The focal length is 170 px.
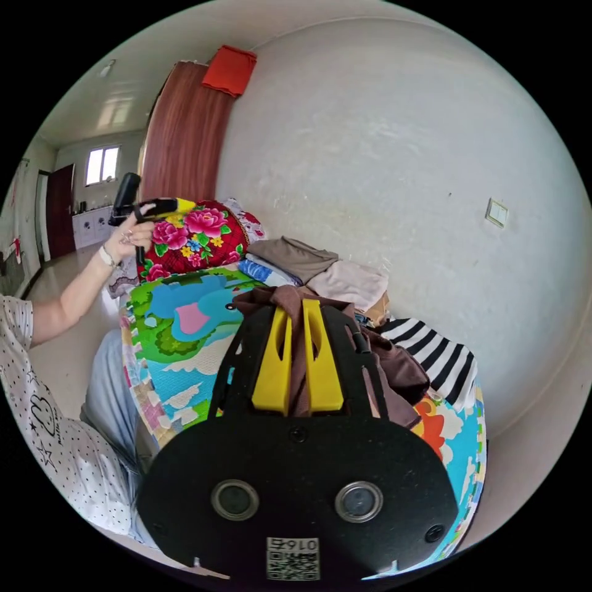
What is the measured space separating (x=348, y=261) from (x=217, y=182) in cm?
161.6

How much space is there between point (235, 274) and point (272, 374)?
3.318 feet

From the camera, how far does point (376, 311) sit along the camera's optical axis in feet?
2.267

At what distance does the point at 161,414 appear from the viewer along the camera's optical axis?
11.44 inches

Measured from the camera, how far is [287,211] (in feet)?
3.781

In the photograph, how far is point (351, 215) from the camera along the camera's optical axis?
0.908 meters

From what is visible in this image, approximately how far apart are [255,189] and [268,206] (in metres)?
0.227

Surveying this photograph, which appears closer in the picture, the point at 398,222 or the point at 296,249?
the point at 398,222

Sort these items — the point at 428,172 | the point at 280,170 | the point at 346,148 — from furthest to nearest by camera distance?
the point at 280,170, the point at 346,148, the point at 428,172

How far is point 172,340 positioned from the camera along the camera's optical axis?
1.614 feet

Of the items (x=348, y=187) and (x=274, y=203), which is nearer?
(x=348, y=187)

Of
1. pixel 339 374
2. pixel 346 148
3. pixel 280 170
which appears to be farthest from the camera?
pixel 280 170

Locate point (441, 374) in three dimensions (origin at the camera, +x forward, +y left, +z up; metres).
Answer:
(0.452, -0.514, -0.263)

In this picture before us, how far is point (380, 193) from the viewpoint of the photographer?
0.767m

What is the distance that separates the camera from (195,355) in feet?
1.535

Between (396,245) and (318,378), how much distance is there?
3.178ft

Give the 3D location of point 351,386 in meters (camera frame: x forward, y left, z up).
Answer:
(0.063, -0.022, -0.035)

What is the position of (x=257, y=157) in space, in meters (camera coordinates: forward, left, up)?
(1.130, 0.327, 1.181)

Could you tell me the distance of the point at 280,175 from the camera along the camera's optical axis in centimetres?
108.0

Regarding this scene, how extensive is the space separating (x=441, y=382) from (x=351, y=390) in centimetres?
63.4

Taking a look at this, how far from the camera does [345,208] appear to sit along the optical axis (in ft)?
2.995

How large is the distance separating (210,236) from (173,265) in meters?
0.320
